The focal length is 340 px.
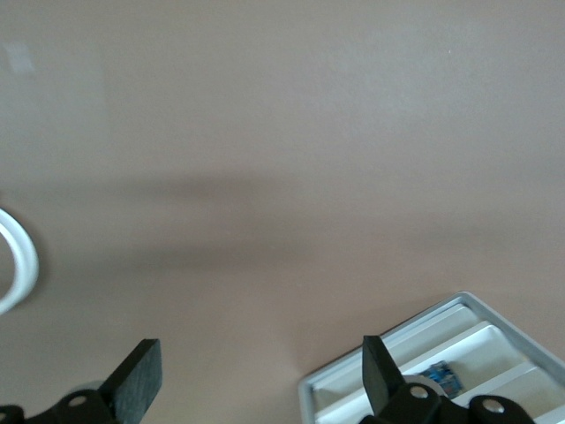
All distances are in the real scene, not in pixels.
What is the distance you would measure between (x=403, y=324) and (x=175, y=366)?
0.345 meters

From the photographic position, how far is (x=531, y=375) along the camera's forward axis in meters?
0.347

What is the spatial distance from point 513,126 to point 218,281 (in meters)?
0.444

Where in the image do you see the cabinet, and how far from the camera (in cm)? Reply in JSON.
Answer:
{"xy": [487, 349], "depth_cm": 41.5}

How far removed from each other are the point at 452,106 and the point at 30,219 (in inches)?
22.28

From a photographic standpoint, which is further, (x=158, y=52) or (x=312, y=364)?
(x=312, y=364)

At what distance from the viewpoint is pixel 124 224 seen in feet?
1.481

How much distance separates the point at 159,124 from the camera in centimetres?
42.3

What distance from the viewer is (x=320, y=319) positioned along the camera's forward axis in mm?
500

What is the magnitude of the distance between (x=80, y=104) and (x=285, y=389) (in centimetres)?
48.8

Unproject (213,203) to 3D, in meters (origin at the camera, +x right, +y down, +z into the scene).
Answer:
(-0.095, -0.016, 0.450)

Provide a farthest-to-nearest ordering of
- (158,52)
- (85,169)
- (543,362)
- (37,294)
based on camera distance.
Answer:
1. (37,294)
2. (85,169)
3. (158,52)
4. (543,362)

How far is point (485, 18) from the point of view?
411 millimetres

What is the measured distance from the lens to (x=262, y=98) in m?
0.421

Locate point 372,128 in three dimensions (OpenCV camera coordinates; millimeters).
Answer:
(112, -111, 436)

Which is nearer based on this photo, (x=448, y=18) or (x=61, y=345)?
(x=448, y=18)

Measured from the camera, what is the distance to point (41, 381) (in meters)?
0.503

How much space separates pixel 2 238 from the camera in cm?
44.8
